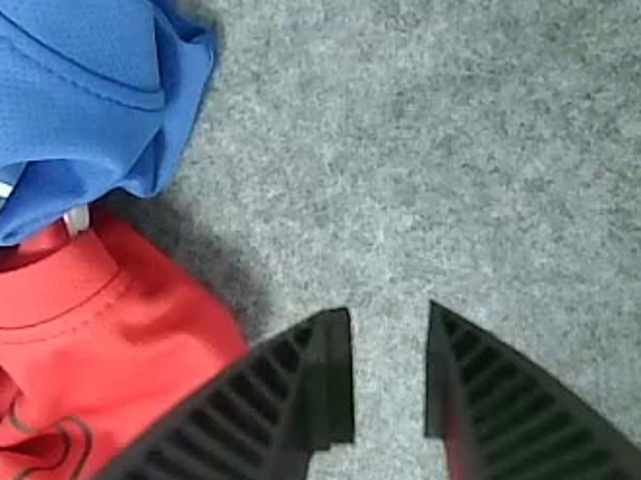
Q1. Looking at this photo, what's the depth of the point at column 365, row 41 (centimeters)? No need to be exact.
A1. 24 cm

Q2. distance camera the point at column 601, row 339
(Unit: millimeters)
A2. 245 mm

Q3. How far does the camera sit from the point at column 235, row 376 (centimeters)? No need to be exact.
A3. 12 cm

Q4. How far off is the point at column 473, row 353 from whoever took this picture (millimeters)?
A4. 119 mm

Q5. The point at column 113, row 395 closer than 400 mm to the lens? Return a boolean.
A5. True

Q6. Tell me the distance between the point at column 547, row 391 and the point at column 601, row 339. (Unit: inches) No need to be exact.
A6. 6 in

